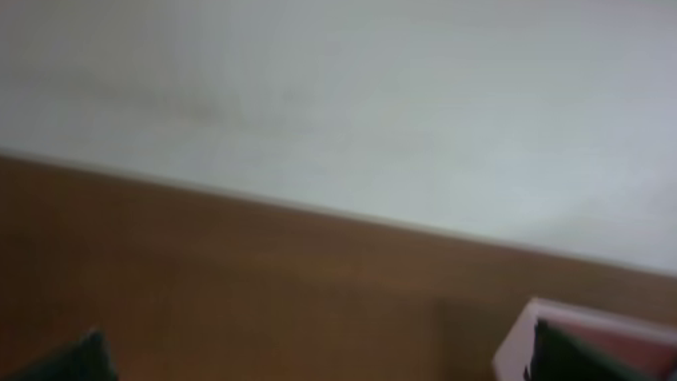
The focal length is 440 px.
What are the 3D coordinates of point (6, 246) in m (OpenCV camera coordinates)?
(-0.380, 0.064, 0.478)

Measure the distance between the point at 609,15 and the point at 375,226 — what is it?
0.400 m

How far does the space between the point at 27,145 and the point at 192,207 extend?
0.907ft

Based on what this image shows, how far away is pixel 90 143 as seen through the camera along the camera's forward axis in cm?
63.0

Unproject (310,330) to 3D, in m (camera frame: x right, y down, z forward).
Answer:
(-0.031, 0.152, 0.467)

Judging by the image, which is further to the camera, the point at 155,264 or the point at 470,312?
the point at 470,312

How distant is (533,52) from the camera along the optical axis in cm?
54.9

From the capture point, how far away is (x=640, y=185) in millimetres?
640

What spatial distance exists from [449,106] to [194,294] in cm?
40.1

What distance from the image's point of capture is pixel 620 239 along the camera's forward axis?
2.263 feet

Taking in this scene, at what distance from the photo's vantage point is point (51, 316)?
41.5 centimetres

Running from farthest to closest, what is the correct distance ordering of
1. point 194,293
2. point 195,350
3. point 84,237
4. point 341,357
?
point 84,237 → point 194,293 → point 341,357 → point 195,350

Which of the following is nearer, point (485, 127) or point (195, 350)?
point (195, 350)

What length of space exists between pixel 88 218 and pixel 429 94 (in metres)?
0.474

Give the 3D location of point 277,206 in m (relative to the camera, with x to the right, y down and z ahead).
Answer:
(-0.094, 0.025, 0.657)

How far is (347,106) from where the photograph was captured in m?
0.592

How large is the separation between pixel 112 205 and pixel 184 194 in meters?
0.099

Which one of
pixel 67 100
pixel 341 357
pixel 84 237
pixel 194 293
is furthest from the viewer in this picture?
pixel 67 100

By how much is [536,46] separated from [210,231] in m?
0.479

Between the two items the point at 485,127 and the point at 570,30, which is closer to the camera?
the point at 570,30

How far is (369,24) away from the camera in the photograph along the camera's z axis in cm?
53.8

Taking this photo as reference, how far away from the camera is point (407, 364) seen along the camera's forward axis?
0.455 meters

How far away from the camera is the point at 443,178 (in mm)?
643
